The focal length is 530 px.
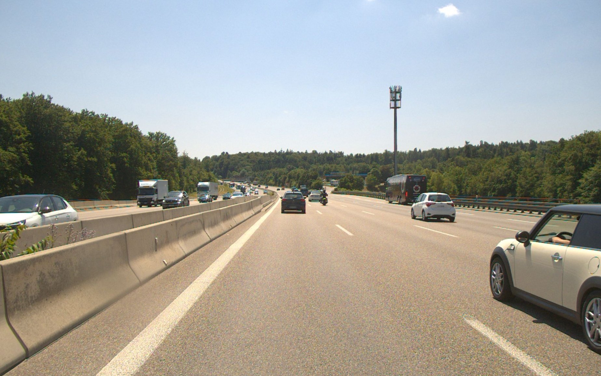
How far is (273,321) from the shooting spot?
6133 mm

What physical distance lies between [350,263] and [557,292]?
546 centimetres

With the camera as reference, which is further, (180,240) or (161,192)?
(161,192)

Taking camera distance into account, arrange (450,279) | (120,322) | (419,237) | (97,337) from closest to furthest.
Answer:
(97,337) → (120,322) → (450,279) → (419,237)

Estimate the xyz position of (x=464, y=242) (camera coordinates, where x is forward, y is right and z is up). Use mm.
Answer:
(16182, 5049, -1598)

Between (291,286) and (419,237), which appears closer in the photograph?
(291,286)

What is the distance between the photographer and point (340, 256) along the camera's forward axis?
40.1ft

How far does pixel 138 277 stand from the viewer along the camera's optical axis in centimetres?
818

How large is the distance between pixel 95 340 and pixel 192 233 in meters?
7.95

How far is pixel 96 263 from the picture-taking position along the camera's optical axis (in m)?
6.84

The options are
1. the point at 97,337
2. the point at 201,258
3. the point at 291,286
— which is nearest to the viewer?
the point at 97,337

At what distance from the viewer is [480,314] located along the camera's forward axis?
6.62 m

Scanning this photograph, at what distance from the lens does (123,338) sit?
5.37 meters

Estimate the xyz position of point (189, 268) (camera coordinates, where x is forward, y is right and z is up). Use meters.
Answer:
(10.03, -2.12, -1.47)

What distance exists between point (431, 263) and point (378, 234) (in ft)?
24.3

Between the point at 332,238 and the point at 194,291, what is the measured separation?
31.0 feet

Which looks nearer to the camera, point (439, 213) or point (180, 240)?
point (180, 240)

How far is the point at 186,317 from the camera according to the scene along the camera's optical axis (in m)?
6.28

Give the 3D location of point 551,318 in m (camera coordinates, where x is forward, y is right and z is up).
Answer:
(6.14, 2.93, -1.45)

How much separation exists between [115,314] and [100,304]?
22 cm

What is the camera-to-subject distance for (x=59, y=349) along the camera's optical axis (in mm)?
4993

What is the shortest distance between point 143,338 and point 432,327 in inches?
124

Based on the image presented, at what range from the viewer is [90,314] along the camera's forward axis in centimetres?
601
